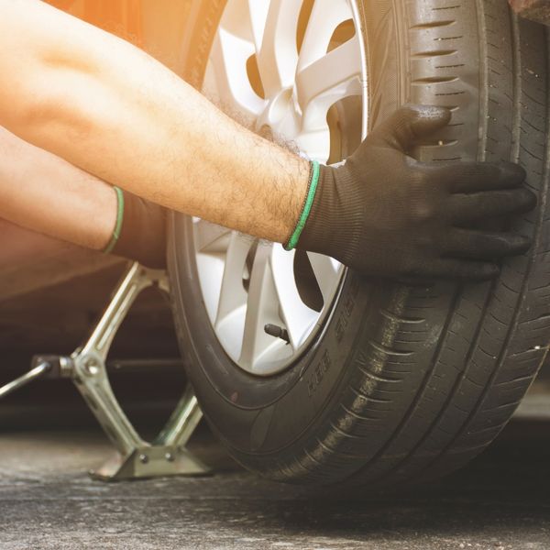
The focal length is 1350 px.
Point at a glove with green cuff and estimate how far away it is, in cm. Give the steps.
Location: (412, 206)
Edges: (304, 203), (532, 208)
Apparent span = √((532 - 304)² + (208 - 203)²) = 228 px
True span ≈ 21.6 cm
Depth = focal length × true span / apparent span = 1350 × 21.6 / 228 = 127.9 cm
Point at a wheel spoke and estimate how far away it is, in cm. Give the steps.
Location: (258, 309)
Edges: (251, 369), (267, 246)
Apparent span = √((267 - 251)² + (369 - 246)²) = 124 px
True span ≈ 14.5 cm
Depth = focal length × true span / apparent span = 1350 × 14.5 / 124 = 157.9 cm
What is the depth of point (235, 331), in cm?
164.1
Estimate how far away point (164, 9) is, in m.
1.826
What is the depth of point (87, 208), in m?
1.866
